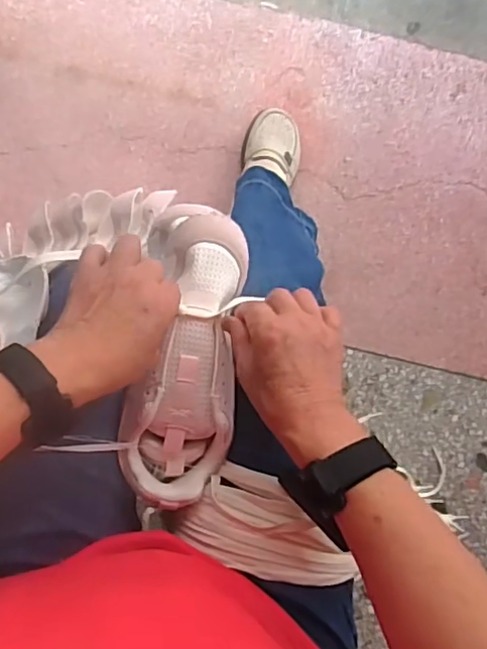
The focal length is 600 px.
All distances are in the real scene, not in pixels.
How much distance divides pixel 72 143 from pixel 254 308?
61.3 centimetres

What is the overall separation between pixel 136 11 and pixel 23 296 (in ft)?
2.24

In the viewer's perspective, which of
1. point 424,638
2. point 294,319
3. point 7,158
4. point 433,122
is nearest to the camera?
point 424,638

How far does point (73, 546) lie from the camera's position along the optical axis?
444 millimetres

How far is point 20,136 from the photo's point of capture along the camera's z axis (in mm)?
930

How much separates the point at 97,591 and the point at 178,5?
37.03 inches

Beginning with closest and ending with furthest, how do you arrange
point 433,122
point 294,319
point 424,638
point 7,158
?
point 424,638 → point 294,319 → point 7,158 → point 433,122

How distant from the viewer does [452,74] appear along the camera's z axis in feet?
3.50

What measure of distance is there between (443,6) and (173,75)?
49.5cm

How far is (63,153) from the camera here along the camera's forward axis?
93.2cm

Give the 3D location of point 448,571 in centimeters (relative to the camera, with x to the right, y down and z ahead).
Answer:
(11.7, 14.3, 35.1)

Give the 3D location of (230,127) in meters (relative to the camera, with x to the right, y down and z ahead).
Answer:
(-0.023, -0.313, 0.979)

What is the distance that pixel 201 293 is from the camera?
480mm

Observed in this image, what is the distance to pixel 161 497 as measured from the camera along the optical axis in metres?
0.47

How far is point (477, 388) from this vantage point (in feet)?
3.26

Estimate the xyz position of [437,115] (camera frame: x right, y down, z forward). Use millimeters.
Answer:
(316, -343, 1044)

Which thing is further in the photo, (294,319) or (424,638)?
(294,319)

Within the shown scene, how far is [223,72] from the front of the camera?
1.00 meters

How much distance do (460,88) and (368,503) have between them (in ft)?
2.93

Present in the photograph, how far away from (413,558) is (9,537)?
0.948 feet

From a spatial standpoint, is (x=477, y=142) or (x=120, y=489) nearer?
(x=120, y=489)

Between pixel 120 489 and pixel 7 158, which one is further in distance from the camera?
pixel 7 158

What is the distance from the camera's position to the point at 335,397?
0.43 m
